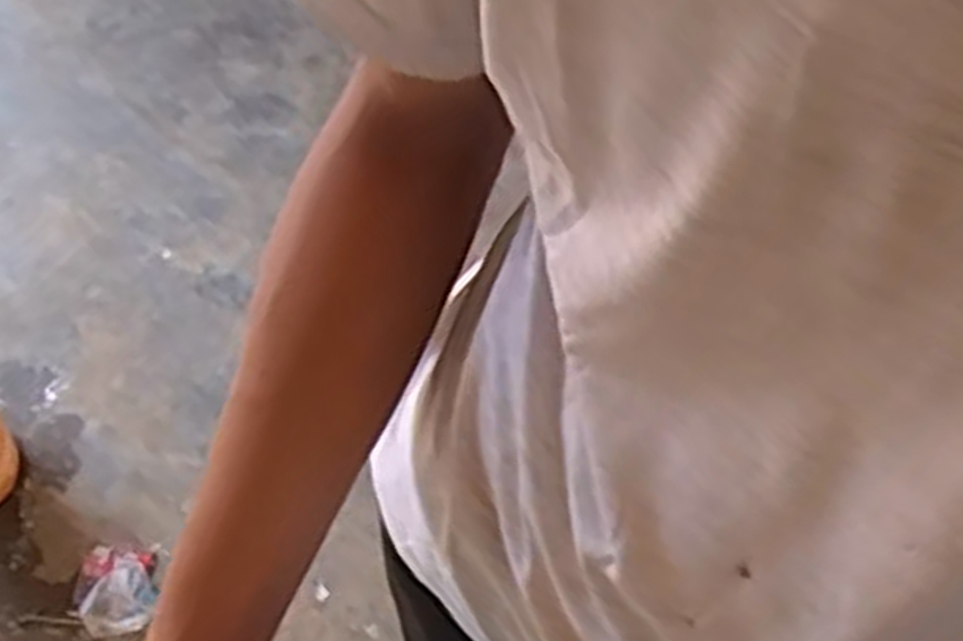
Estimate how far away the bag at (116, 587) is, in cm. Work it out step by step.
Opposite edges: (113, 545), (113, 639)
True size ~ 11.6 cm
Apparent size = 639 - 545 = 94 px
Focal length ~ 1180 px
Distance from the camera = focal length * true size / apparent size = 1180 * 11.6 / 94 = 145.6 cm
